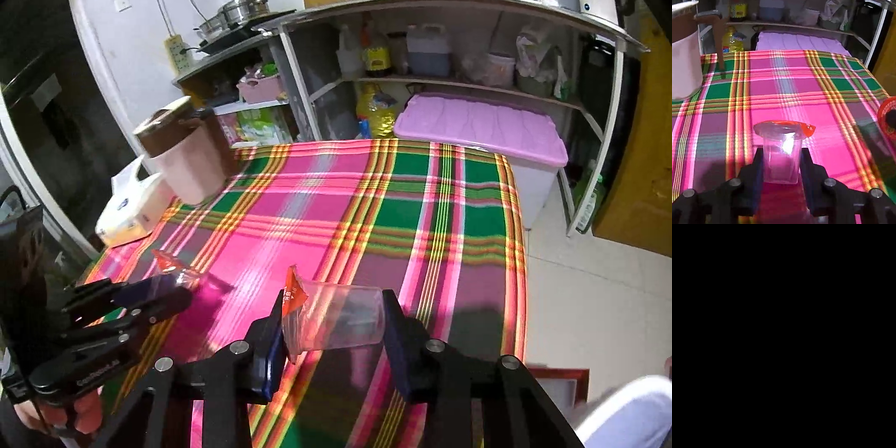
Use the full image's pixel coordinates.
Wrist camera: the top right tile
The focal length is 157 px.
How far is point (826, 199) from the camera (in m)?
0.069
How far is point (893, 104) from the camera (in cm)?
13.1
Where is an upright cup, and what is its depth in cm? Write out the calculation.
Pixel: (783, 158)
Opposite edges: (780, 184), (784, 121)
Apparent span = √((784 - 780)² + (184 - 121)²) = 63 px
Real span ≈ 4.8 cm
Depth = focal length × real span / apparent span = 157 × 4.8 / 63 = 12.0 cm
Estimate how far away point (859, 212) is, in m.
0.063
